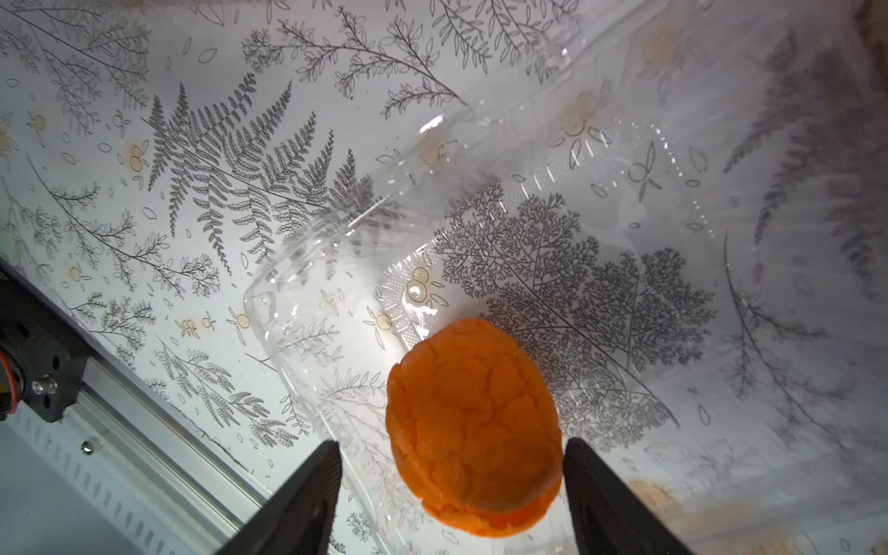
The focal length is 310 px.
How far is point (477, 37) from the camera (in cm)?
13.0
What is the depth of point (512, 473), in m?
0.08
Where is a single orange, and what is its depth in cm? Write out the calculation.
Pixel: (473, 423)
Endpoints: (398, 471), (552, 396)
Size in the image = √((552 - 398)² + (471 - 396)²) = 171 px
Real size ≈ 5.3 cm
Distance from the camera = focal length · real size / size in the image = 310 · 5.3 / 171 = 9.6 cm
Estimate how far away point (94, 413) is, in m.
0.22
